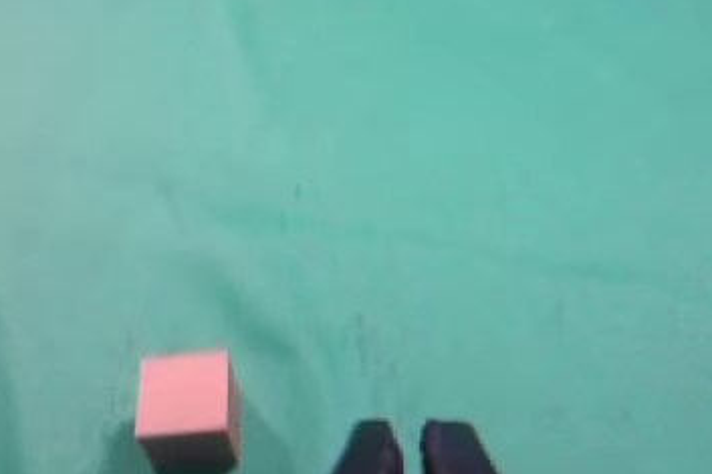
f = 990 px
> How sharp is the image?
Rather blurry and soft
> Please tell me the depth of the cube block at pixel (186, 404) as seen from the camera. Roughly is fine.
around 315 mm
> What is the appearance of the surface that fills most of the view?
A lightly creased teal-green surface
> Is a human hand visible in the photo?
No, there is no human hand in view.
